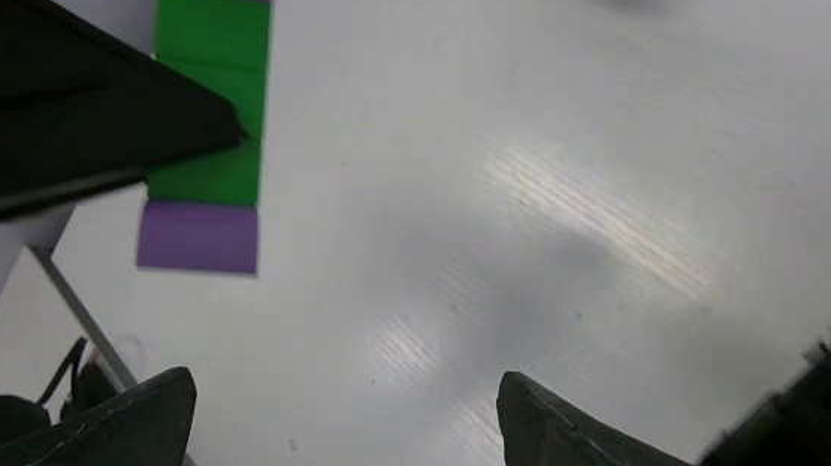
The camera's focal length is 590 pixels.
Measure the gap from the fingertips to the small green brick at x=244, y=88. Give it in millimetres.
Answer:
About 90 mm
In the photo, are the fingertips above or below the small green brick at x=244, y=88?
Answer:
Below
